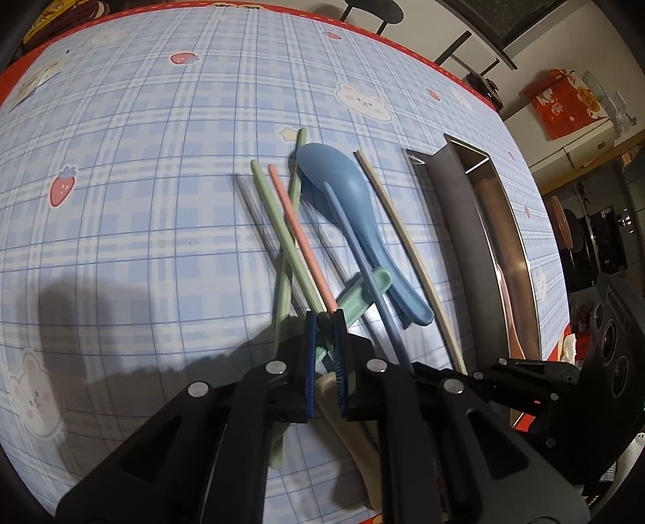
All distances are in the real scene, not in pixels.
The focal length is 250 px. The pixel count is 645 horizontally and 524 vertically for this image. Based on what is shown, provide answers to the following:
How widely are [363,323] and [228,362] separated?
0.274 ft

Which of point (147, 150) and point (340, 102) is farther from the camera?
point (340, 102)

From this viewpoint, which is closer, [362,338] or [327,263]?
[362,338]

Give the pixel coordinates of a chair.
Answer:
[371,8]

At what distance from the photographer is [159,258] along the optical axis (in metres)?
0.11

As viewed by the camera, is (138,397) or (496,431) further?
(138,397)

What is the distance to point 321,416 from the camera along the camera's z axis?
0.12m

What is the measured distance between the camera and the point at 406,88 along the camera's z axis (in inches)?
10.74

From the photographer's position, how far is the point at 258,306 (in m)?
0.13

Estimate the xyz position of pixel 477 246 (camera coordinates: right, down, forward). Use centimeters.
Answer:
(13.1, -1.0, 18.1)

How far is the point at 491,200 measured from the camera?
23.4 centimetres

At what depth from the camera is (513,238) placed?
0.704ft

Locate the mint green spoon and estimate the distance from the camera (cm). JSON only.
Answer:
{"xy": [363, 296], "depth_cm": 14.6}

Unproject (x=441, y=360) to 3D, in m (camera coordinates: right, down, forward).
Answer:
(0.094, 0.080, 0.169)

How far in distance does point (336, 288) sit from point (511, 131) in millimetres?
2062

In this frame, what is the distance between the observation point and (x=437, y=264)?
0.632 ft

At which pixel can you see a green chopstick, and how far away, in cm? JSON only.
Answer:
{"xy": [281, 229], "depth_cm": 13.5}

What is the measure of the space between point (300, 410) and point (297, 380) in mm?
12

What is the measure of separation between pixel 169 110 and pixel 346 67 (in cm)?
20.8

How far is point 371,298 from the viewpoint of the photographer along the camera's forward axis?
14.7 centimetres
